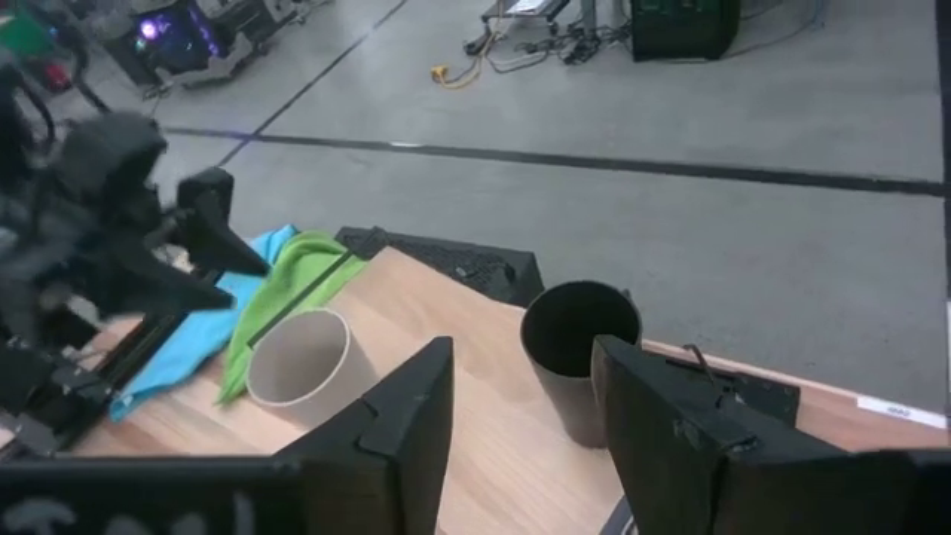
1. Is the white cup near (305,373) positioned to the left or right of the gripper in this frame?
Easy: left.
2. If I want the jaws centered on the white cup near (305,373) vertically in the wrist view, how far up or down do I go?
17.7 cm down relative to the gripper axis.
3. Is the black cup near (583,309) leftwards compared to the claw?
No
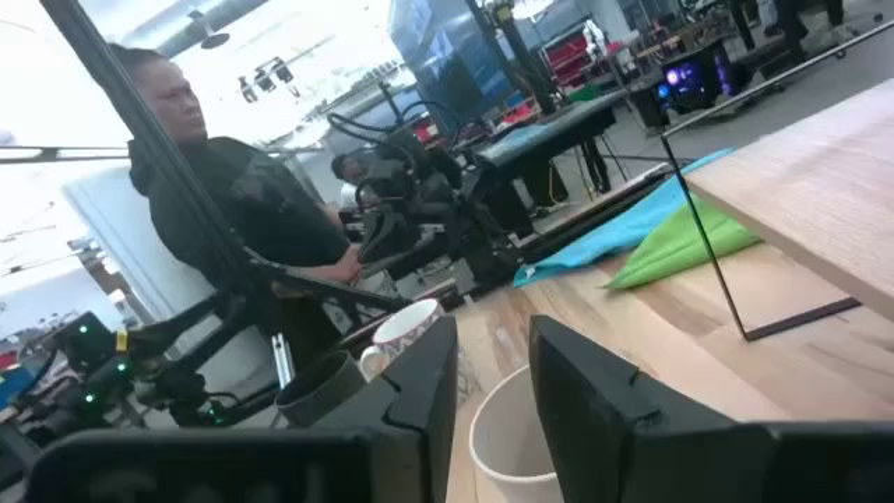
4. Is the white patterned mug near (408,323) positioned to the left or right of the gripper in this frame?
Easy: left.
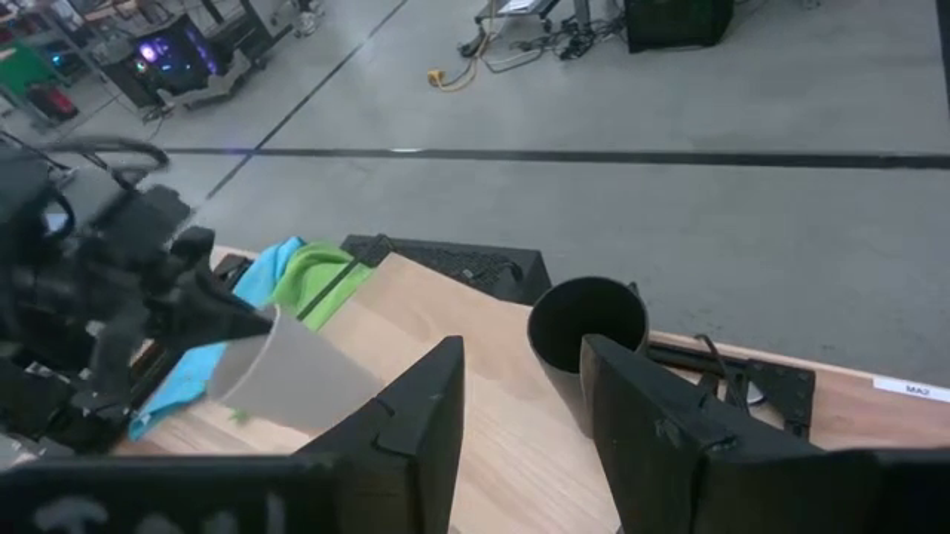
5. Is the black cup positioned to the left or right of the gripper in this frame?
Easy: right.
